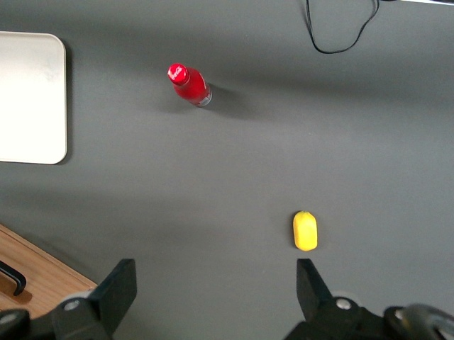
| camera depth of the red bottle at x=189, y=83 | 16.0 inches. |
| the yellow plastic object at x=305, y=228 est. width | 1.7 inches. |
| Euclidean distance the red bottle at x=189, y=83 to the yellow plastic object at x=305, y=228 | 13.7 inches. |
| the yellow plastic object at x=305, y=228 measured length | 3.3 inches. |
